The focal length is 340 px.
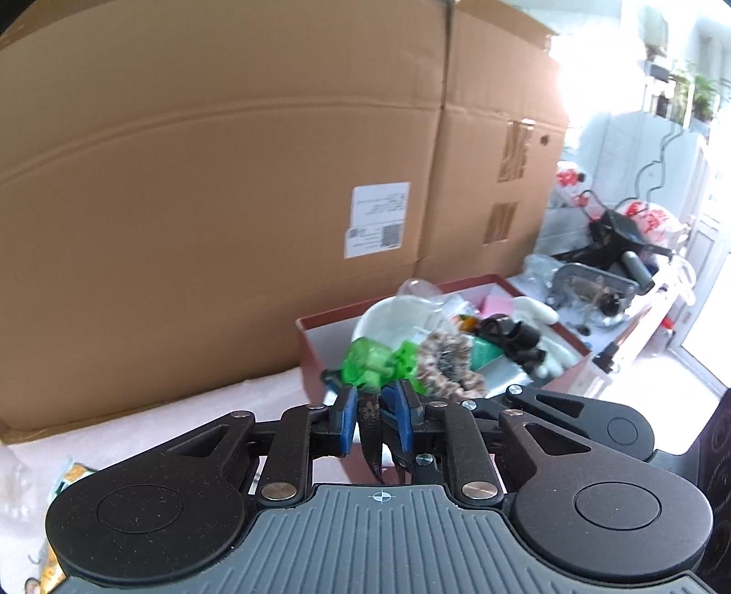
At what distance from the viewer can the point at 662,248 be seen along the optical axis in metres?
0.600

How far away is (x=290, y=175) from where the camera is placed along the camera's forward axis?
0.306 m

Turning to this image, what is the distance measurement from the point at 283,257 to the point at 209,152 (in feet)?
0.464

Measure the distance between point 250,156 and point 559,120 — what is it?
501 millimetres

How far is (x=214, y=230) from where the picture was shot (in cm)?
29.8

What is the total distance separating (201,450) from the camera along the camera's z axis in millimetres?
77

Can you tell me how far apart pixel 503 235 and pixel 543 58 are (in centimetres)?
31.4

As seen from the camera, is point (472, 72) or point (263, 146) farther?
point (472, 72)

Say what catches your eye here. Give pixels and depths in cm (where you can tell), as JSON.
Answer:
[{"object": "clear bowl", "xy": [392, 320]}, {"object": "white glove", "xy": [537, 310], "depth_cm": 37.9}, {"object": "white label", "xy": [377, 219], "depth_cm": 39.2}, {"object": "black clip", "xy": [512, 338], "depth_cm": 33.7}, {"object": "pale tabletop", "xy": [256, 393], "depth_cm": 38.8}, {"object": "leopard-print scrunchie", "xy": [445, 361], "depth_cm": 28.2}]

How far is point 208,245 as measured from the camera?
11.95 inches

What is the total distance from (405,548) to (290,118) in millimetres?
324

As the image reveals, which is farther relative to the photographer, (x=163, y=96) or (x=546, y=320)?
(x=546, y=320)

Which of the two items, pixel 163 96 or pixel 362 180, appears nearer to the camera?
pixel 163 96

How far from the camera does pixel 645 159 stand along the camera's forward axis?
0.669m

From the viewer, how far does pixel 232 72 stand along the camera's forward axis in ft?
0.716

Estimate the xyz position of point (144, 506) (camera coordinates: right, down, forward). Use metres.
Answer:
(-0.047, 0.039, 0.048)

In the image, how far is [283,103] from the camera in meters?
0.259

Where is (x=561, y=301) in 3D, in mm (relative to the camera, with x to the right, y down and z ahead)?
(333, -16, 558)
